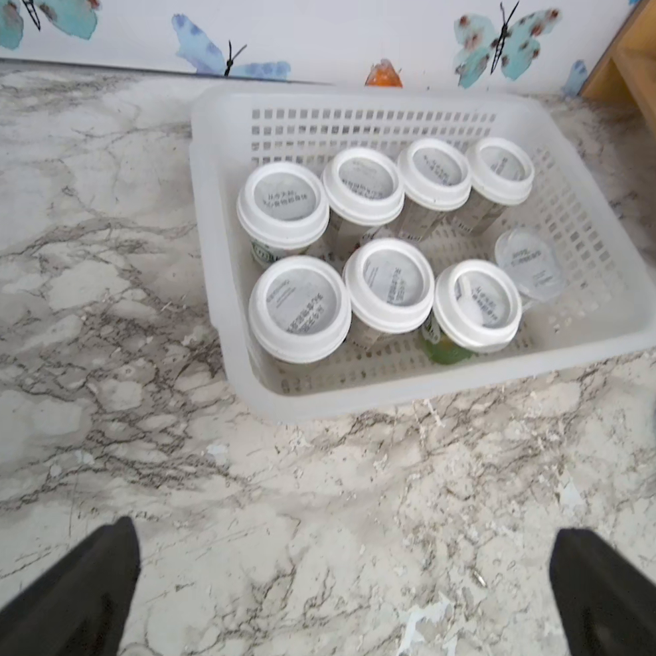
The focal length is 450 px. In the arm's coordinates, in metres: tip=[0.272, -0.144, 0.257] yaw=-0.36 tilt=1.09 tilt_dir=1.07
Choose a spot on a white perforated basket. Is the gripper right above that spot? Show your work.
White perforated basket: at (254, 125)
Where the gripper would land: (245, 598)
Gap right in the picture ≈ -0.038 m (as if seen from straight overhead; perspective puts the point's pixel right of the landing spot)
Gap up in the picture ≈ 0.317 m
Picture right, in the arm's axes = (cos(yaw), sin(yaw)) = (cos(-0.36), sin(-0.36)) = (0.936, -0.352)
Picture up, in the arm's axes = (-sin(yaw), cos(yaw)) = (0.352, 0.936)
Move = gap right · picture right + gap up · picture up = -0.038 · (0.936, -0.352) + 0.317 · (0.352, 0.936) = (0.076, 0.310) m
Target = tip + move = (0.272, -0.144) + (0.076, 0.310) = (0.348, 0.166) m
Distance to move = √(0.076² + 0.310²) = 0.319 m
Lined up (within 0.02 m)? 0.319 ≥ 0.02, so no
